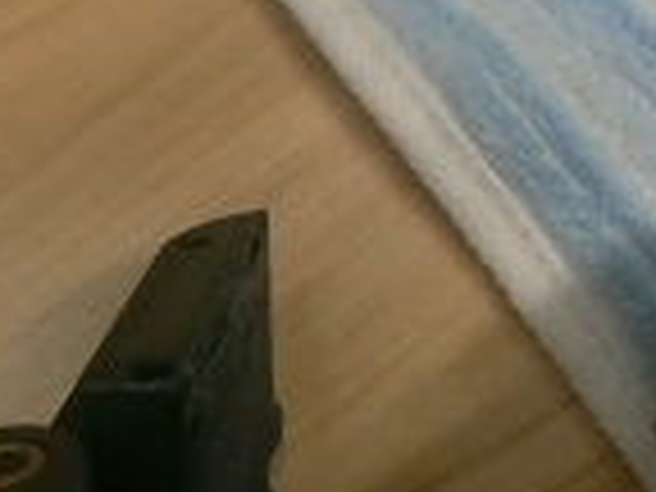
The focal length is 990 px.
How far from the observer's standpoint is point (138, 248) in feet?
0.382

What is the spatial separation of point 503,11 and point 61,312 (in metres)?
0.065

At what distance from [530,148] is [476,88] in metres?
0.010

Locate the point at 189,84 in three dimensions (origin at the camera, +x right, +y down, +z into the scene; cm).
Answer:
(-1.7, -2.0, 12.3)

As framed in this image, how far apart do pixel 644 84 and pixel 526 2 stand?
0.72 inches

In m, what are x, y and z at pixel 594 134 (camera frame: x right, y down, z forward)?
(0.033, -0.014, 0.119)

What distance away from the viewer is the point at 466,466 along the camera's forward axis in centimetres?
10.8

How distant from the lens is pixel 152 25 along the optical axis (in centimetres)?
12.5

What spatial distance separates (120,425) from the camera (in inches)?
2.77

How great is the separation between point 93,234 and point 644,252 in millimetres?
65

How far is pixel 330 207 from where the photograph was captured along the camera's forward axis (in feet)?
0.385

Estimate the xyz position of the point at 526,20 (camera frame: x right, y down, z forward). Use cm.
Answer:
(2.5, -2.9, 12.4)

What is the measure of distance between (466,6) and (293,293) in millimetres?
43

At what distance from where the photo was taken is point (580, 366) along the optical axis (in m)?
0.111

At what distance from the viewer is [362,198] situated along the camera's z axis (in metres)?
0.118

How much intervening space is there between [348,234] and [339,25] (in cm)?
2.8

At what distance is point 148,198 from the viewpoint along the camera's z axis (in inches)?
4.66

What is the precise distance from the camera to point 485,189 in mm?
117
